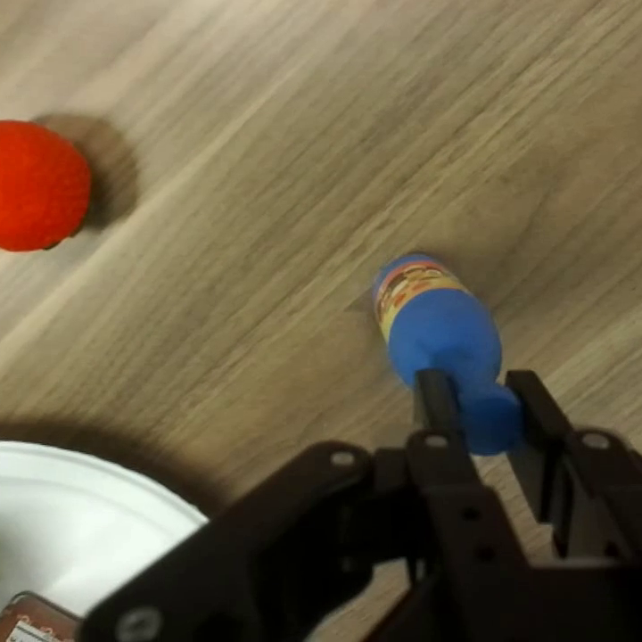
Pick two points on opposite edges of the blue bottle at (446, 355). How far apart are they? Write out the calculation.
Physical span ≈ 3.1 cm
Edges: (397, 372), (499, 338)
Span in pixels = √((499 - 397)² + (372 - 338)²) = 108 px
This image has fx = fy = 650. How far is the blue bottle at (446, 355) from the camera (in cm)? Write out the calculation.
Depth = focal length · physical span / span in pixels = 650 · 3.1 / 108 = 18.7 cm
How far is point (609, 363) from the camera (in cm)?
26.5
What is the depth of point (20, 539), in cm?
29.2
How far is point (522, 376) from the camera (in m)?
0.162
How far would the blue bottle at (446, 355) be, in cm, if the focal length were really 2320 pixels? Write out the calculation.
Depth = focal length · physical span / span in pixels = 2320 · 3.1 / 108 = 66.6 cm
